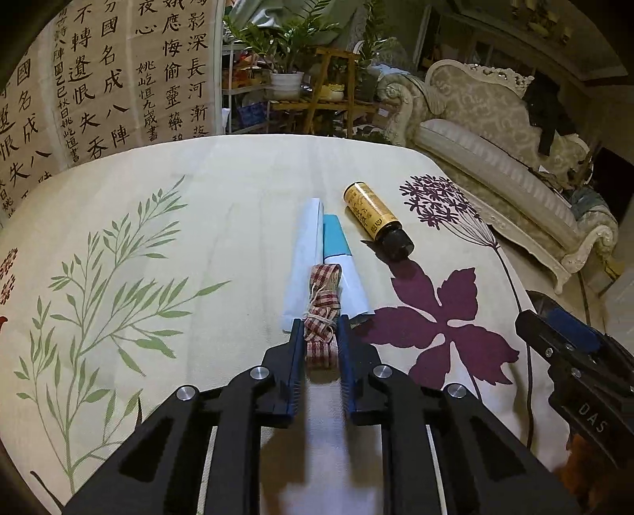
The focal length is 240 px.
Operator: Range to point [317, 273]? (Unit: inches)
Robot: 5.1
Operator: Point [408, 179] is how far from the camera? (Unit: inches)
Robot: 9.9
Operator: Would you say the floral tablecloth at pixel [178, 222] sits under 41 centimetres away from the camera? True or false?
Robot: True
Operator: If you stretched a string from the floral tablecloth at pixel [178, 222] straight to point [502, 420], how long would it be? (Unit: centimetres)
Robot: 27.0
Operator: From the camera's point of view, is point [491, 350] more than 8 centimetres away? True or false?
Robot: True
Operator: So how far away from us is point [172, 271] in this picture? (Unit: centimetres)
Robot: 13.9
